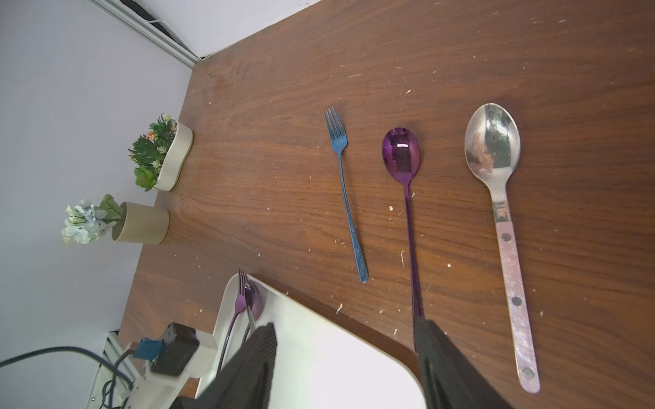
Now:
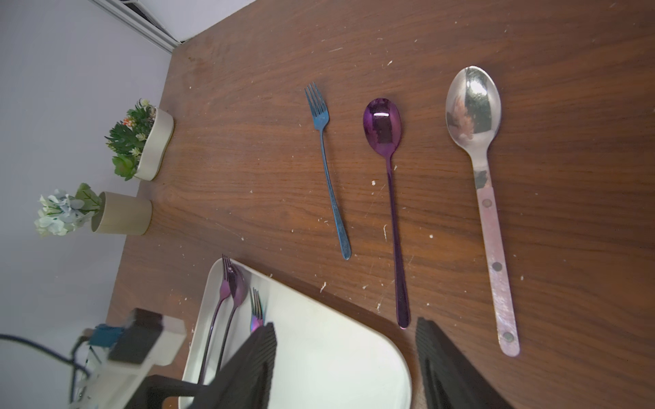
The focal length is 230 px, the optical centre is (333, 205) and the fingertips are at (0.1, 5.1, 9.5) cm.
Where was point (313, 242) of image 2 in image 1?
[329, 262]
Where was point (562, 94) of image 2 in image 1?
[581, 133]
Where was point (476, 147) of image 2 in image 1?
[495, 180]
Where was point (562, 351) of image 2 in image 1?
[583, 391]
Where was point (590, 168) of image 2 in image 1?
[610, 208]
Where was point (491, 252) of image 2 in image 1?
[510, 286]
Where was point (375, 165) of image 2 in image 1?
[393, 191]
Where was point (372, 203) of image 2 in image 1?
[389, 228]
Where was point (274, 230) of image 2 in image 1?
[291, 248]
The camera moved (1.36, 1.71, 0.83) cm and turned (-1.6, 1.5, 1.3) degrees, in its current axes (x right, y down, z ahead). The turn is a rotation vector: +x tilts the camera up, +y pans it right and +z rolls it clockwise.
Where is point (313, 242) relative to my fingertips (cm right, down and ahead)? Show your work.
Same point in image 1: (329, 262)
Lens distortion: small
With the camera's turn undone = (329, 262) rotated by (1.6, -1.5, -1.3) degrees = (324, 255)
Disparity in y = 255 - 242 = 13 px
Pixels from centre = 255 - 205 = 50 px
Depth = (focal length * move down - pixels from centre * move ahead) / disparity = (230 * 1.71 - 50 * 0.83) / 13 = (393.3 - 41.5) / 13 = 351.8 / 13 = 27.1 cm
Right of the camera ≈ -2.4 cm
Down from the camera ≈ 4.0 cm
From the fingertips = (right, down, depth) - fingertips = (-2.4, 4.0, 27.1) - (0.1, 5.1, 9.5) = (-2.5, -1.1, 17.6) cm
Would closing now pinch that exact spot? no
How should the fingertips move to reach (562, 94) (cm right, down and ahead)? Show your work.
Same point in image 1: (581, 133)
Lens distortion: small
With the camera's turn undone = (581, 133) rotated by (1.6, -1.5, -1.3) degrees = (569, 122)
Disparity in y = 122 - 94 = 28 px
Pixels from centre = 122 - 205 = -83 px
Depth = (focal length * move down - pixels from centre * move ahead) / disparity = (230 * 1.71 - (-83) * 0.83) / 28 = (393.3 - (-68.89)) / 28 = 462.19 / 28 = 16.5 cm
Right of the camera ≈ 16.5 cm
Down from the camera ≈ -7.5 cm
From the fingertips = (right, down, depth) - fingertips = (16.5, -7.5, 16.5) - (0.1, 5.1, 9.5) = (16.4, -12.6, 7.0) cm
Would closing now pinch that exact spot? no
